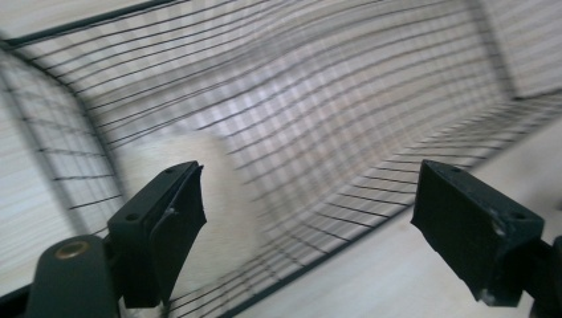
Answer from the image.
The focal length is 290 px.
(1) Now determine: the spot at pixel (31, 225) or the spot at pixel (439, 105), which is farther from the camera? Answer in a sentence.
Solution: The spot at pixel (439, 105) is the more distant one.
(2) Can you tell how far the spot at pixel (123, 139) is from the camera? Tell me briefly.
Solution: Roughly 7.6 inches.
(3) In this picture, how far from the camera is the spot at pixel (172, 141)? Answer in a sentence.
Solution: The spot at pixel (172, 141) sits about 8.0 inches away.
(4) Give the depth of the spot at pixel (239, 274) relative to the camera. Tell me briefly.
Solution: 8.2 inches.
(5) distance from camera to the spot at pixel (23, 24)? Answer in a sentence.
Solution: It's 7.1 inches away.
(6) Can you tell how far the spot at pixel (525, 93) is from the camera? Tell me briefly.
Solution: Close to 12.1 inches.
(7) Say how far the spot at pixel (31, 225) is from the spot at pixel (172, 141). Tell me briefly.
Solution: Roughly 3.9 inches.
